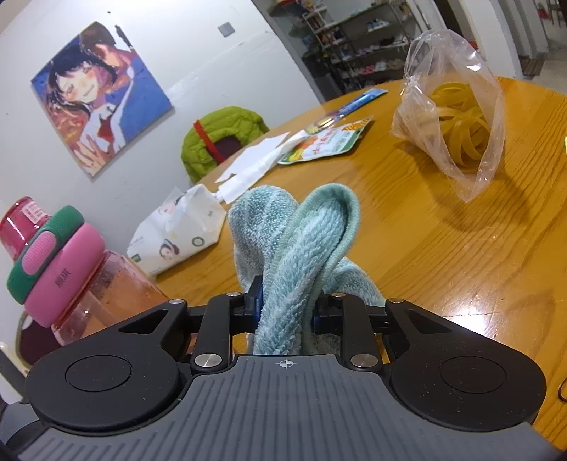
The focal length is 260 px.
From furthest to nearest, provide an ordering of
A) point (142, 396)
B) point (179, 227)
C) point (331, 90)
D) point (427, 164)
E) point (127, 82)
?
point (331, 90) > point (127, 82) > point (179, 227) > point (427, 164) > point (142, 396)

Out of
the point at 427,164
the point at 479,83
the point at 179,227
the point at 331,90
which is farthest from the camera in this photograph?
the point at 331,90

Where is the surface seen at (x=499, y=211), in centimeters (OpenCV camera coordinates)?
(15.3, -1.1, 14.9)

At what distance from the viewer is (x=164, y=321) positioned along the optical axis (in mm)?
71

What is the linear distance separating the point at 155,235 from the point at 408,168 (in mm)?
351

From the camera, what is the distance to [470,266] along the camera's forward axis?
13.9cm

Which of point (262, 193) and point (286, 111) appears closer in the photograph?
point (262, 193)

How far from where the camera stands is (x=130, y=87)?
1.198m

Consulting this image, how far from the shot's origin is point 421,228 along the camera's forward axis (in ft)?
0.608

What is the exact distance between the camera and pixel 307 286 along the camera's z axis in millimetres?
92

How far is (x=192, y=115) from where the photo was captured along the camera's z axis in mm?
1415

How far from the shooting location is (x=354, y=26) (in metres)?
2.332

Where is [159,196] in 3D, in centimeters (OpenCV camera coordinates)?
(-81.0, -18.1, 149.0)

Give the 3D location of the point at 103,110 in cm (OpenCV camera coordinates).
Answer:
(-110.9, -68.5, 117.1)

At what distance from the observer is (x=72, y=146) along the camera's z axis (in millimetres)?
1150

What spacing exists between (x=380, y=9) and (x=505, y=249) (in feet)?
9.427

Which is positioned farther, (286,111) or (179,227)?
(286,111)

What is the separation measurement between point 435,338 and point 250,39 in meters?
1.830

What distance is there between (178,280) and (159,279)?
0.070m

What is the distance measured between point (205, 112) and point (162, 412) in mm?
1648

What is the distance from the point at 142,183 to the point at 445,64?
1.641 metres

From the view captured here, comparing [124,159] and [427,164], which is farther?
[124,159]

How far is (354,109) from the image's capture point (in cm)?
47.8
